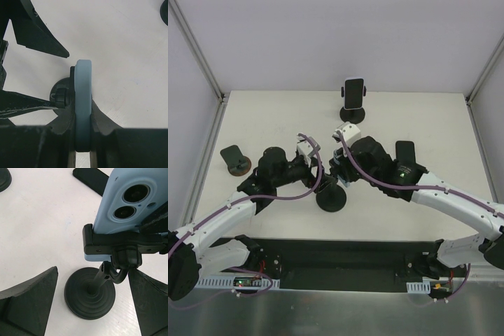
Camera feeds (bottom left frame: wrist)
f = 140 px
**Question:** If the end effector travels 0.02 metres straight along where it's pointed, does it stop short of the stand at pixel (90, 292)? (yes/no)
**Answer:** yes

